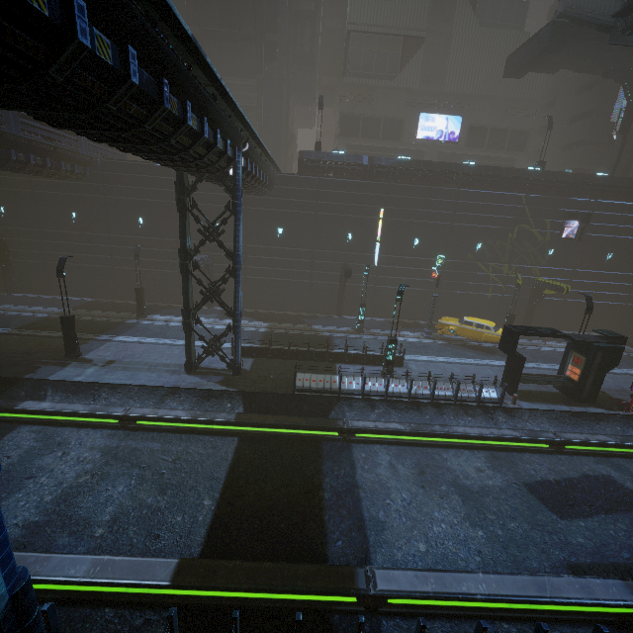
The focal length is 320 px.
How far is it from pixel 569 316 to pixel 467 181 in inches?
656

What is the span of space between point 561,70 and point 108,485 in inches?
2487

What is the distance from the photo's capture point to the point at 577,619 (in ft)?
27.1

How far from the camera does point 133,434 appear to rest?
13.9 metres

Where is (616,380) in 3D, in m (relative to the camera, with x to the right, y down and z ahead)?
(19.53, 4.15, 20.59)

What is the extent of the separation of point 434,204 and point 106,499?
28.7 meters

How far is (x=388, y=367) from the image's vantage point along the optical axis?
715 inches

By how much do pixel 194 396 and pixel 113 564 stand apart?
8.09 m

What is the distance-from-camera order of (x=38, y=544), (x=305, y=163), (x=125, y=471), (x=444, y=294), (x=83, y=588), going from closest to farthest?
(x=83, y=588) < (x=38, y=544) < (x=125, y=471) < (x=305, y=163) < (x=444, y=294)

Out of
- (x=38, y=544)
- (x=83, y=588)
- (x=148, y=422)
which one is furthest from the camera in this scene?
(x=148, y=422)

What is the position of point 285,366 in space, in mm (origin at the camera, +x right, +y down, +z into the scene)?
(-1866, 2991, 18953)

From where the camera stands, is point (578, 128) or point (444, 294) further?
point (578, 128)

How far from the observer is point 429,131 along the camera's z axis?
128 ft

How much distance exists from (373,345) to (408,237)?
11210 millimetres

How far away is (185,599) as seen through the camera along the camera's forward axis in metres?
8.00

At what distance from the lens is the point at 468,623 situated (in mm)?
8086

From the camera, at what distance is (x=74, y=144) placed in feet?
77.8

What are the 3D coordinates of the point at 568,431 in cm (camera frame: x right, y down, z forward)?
(1279, 585, 1608)

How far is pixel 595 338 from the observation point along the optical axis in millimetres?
17062

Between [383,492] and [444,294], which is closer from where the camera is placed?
[383,492]

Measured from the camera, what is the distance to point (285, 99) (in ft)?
127

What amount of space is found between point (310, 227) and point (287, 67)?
84.9 ft

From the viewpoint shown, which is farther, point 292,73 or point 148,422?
point 292,73
